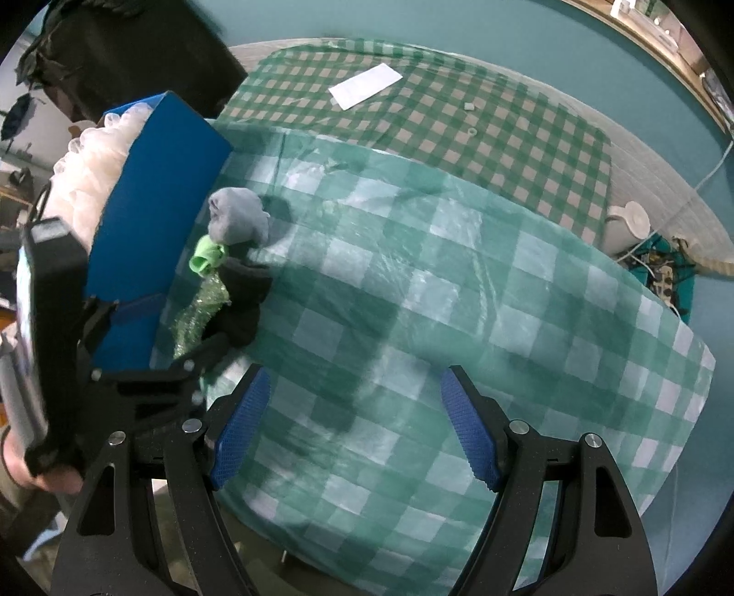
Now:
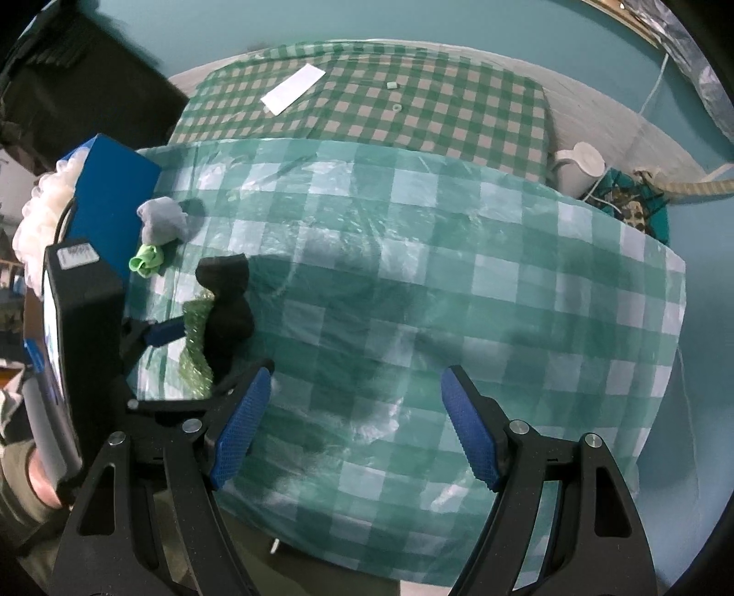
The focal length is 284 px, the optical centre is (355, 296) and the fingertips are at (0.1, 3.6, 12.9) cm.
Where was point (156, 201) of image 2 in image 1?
[234, 192]
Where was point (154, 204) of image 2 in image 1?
[234, 196]
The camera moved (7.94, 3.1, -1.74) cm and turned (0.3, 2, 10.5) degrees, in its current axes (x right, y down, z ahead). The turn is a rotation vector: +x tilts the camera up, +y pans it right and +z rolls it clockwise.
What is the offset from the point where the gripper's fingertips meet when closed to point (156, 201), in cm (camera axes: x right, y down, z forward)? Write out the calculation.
In image 1: (234, 192)
Lens distortion: too large to triangulate
Depth ≈ 21.6 cm
Right of the camera ≈ -19.6 cm
Down from the camera ≈ -9.3 cm
From the fingertips = (right, down, depth) − fingertips = (-19.6, -9.3, 21.6) − (0.1, 3.6, 12.9) = (-19.7, -12.9, 8.7) cm
Is that point where the fingertips would close? no
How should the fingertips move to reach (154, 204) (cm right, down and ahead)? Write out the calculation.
In image 1: (234, 196)
Lens distortion: too large to triangulate
Depth ≈ 21.1 cm
Right of the camera ≈ -19.3 cm
Down from the camera ≈ -8.9 cm
From the fingertips = (right, down, depth) − fingertips = (-19.3, -8.9, 21.1) − (0.1, 3.6, 12.9) = (-19.4, -12.5, 8.2) cm
Is that point where the fingertips would close? no
